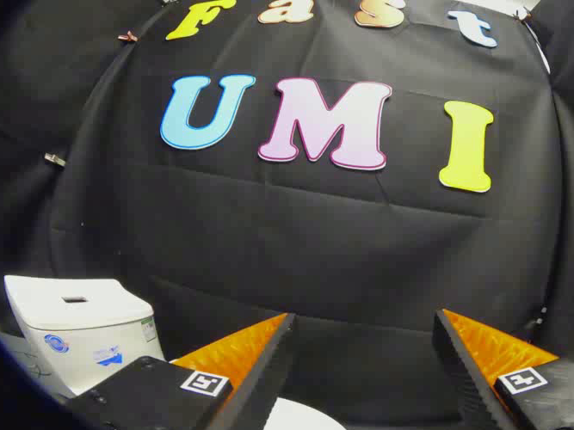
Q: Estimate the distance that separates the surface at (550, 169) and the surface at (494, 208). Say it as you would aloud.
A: Eleven inches.
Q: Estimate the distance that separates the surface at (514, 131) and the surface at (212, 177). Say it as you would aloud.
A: Thirty-nine inches.
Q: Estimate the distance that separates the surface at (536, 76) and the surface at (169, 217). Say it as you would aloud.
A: Fifty-nine inches.
